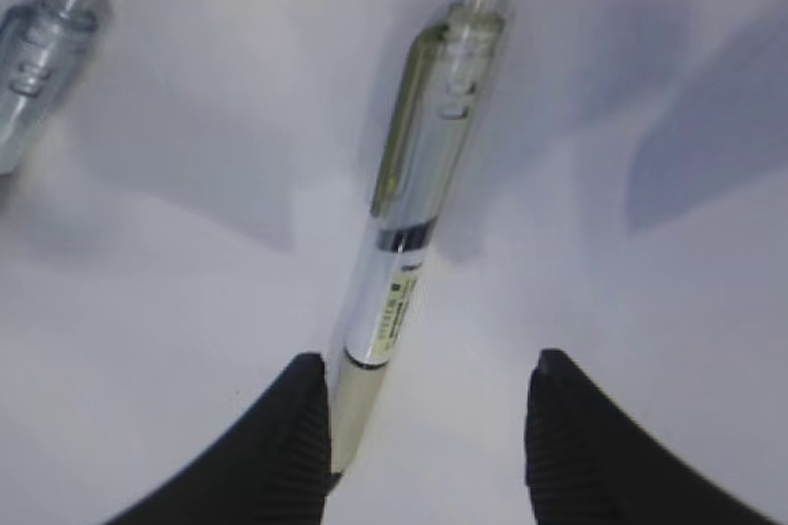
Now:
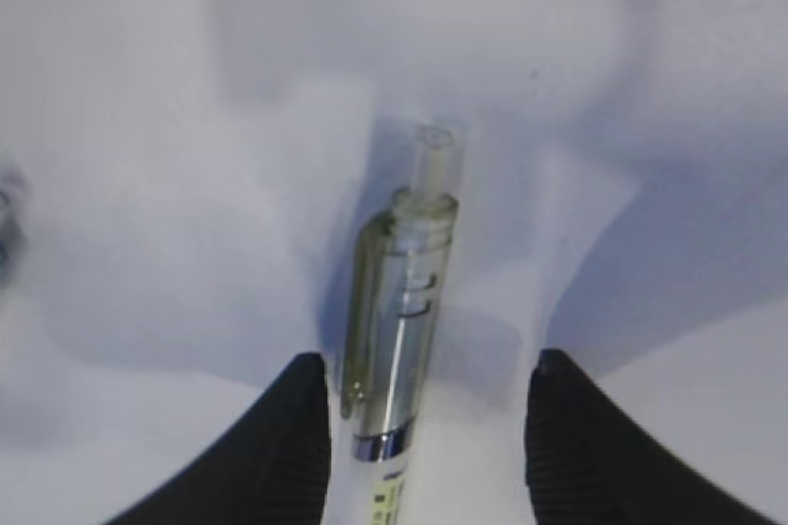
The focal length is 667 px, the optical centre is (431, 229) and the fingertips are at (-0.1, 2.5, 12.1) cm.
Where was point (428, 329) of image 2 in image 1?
[460, 137]
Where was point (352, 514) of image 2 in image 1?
[368, 302]
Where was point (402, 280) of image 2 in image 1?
[446, 84]
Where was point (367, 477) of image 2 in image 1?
[387, 267]
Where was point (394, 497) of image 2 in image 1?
[407, 290]
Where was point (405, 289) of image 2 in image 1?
[447, 93]
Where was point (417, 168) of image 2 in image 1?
out of view
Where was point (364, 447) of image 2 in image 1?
[388, 239]
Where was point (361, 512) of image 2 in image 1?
[377, 299]
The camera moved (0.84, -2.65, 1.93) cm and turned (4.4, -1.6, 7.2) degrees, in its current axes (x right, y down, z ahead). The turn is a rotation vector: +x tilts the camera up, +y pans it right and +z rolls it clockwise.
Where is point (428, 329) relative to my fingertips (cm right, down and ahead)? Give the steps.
Same point in image 1: (460, 137)
Lens distortion: small
Without the rotation = (460, 137) rotated by (-4.4, 1.6, -7.2) degrees = (470, 184)
Disparity in y = 184 - 329 = -145 px
Pixels from centre = 184 - 229 = -45 px
Depth = (focal length × move down - pixels from centre × move ahead) / disparity = (667 × (-2.65) - (-45) × 1.93) / (-145) = (-1767.55 - (-86.85)) / (-145) = -1680.7 / (-145) = 11.6 cm
Right of the camera = (x - centre x) × depth / focal length = (428 - 431) × 11.6 / 667 = -0.1 cm
Down from the camera = (y - centre y) × depth / focal length = (329 - 229) × 11.6 / 667 = 1.7 cm
From the fingertips = (right, down, depth) - fingertips = (-0.1, 1.7, 11.6) - (-0.1, 2.5, 12.1) = (0.0, -0.8, -0.5) cm
Between the fingers? yes
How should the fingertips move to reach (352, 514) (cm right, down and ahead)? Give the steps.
Same point in image 1: (368, 302)
Lens distortion: small
Without the rotation = (368, 302) rotated by (-4.4, 1.6, -7.2) degrees = (399, 360)
Disparity in y = 360 - 514 = -154 px
Pixels from centre = 360 - 229 = 131 px
Depth = (focal length × move down - pixels from centre × move ahead) / disparity = (667 × (-2.65) - 131 × 1.93) / (-154) = (-1767.55 - 252.83) / (-154) = -2020.38 / (-154) = 13.1 cm
Right of the camera = (x - centre x) × depth / focal length = (352 - 431) × 13.1 / 667 = -1.6 cm
Down from the camera = (y - centre y) × depth / focal length = (514 - 229) × 13.1 / 667 = 5.6 cm
From the fingertips = (right, down, depth) - fingertips = (-1.6, 5.6, 13.1) - (-0.1, 2.5, 12.1) = (-1.5, 3.1, 1.0) cm
Between the fingers? no
